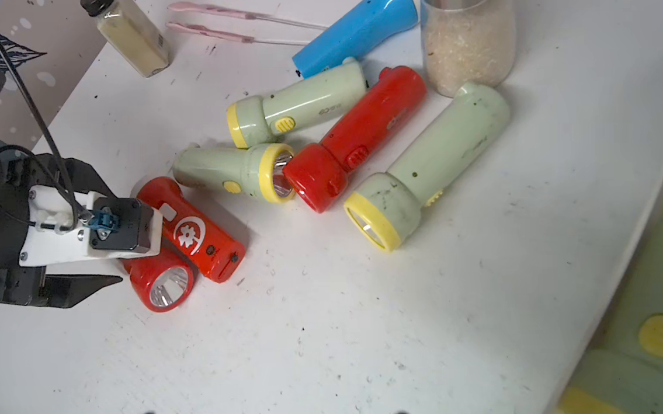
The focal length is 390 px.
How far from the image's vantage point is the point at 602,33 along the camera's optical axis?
308mm

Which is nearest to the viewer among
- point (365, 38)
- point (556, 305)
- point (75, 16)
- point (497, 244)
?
point (556, 305)

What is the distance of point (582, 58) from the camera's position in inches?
12.02

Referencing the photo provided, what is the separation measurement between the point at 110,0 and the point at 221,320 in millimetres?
345

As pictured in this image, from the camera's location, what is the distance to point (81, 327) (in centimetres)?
35.2

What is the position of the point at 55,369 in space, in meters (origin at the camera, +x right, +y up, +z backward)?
(-0.266, -0.146, -0.342)

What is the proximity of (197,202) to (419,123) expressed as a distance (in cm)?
21.1

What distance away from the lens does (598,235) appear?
256 mm

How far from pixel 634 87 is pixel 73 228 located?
0.37 meters

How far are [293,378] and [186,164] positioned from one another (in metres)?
0.20

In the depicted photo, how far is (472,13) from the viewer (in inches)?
10.25

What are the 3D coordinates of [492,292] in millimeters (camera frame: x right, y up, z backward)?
(96, -49, -260)

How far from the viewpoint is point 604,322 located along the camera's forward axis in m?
0.21

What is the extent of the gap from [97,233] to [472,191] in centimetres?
25.2

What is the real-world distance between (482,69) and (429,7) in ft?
0.18

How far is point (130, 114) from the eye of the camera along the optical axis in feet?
1.53

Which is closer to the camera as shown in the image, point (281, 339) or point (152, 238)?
point (152, 238)

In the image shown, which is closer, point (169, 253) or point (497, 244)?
point (497, 244)

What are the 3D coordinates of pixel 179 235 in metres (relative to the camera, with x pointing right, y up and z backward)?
(-0.129, -0.022, -0.314)

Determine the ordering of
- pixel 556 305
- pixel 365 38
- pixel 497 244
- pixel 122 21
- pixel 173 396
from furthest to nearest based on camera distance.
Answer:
pixel 122 21 > pixel 365 38 > pixel 173 396 > pixel 497 244 > pixel 556 305

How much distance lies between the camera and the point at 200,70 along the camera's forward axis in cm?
45.0

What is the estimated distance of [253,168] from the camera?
0.990 feet

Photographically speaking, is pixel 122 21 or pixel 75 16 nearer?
pixel 122 21
